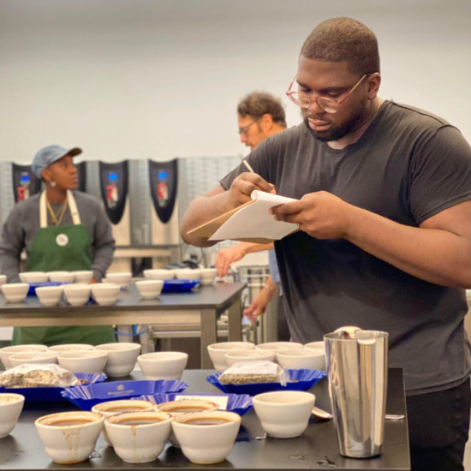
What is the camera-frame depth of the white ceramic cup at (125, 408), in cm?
110.4
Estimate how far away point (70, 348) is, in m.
1.570
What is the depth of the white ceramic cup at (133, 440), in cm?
96.6
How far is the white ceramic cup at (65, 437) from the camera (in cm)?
96.8
